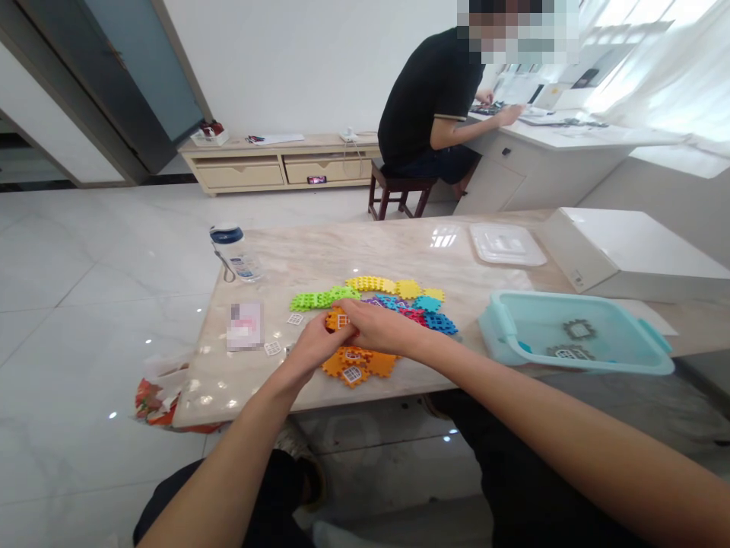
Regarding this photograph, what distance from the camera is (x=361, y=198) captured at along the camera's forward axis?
1.910m

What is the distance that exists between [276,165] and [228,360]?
1741 mm

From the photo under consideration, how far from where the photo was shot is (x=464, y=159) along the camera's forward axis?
131.7 cm

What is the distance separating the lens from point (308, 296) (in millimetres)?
589

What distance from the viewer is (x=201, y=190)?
5.707 feet

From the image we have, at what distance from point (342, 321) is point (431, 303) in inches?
11.07

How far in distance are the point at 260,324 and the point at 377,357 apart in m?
0.289

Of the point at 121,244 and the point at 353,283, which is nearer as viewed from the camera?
the point at 353,283

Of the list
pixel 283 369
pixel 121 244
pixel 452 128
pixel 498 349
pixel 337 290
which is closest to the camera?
pixel 283 369

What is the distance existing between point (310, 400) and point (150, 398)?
52.0 centimetres

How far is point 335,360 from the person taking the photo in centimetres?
48.3

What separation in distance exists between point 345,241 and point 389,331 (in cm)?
54.6

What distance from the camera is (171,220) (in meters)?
1.478

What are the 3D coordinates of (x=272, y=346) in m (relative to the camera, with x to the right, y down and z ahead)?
(-0.200, 0.205, 0.505)

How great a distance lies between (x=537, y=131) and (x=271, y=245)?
112.5 cm

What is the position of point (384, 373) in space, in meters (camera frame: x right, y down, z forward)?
(0.035, 0.257, 0.480)

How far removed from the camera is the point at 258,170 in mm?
1623

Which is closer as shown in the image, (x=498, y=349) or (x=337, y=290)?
(x=498, y=349)

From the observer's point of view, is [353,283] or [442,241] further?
[442,241]

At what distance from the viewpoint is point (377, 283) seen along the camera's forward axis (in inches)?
25.25

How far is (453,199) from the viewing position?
5.436ft

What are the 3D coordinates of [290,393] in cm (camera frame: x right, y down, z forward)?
(-9.4, 19.7, 29.8)

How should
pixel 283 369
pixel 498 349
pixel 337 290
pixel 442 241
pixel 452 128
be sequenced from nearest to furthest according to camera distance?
pixel 283 369, pixel 498 349, pixel 337 290, pixel 442 241, pixel 452 128
